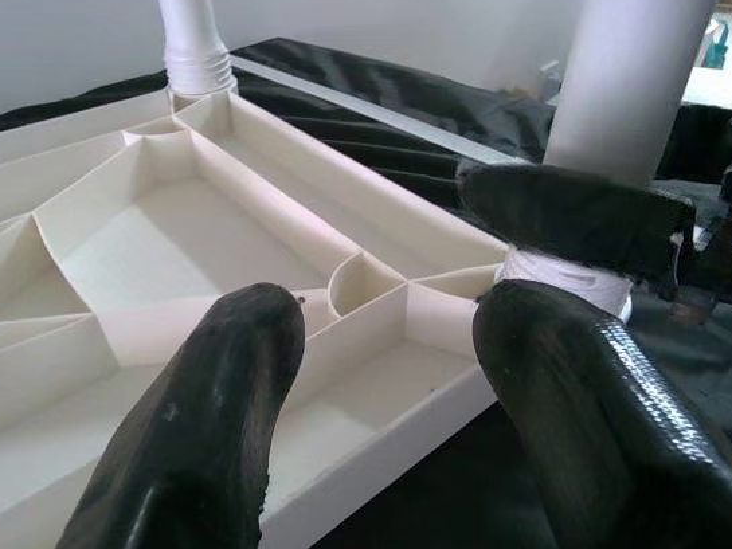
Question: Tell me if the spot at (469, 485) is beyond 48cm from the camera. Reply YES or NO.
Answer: NO.

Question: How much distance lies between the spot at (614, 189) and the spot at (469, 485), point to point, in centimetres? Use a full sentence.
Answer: From the spot at (614, 189) to the spot at (469, 485) it is 11.4cm.

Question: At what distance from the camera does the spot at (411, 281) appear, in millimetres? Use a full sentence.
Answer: The range from the camera to the spot at (411, 281) is 233mm.

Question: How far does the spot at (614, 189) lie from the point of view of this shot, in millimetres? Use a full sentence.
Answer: The camera is separated from the spot at (614, 189) by 161mm.

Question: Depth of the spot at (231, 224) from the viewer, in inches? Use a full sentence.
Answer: Along the camera's viewing axis, the spot at (231, 224) is 11.9in out.

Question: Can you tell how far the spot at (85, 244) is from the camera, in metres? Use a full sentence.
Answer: In camera coordinates, the spot at (85, 244) has a depth of 0.283m.

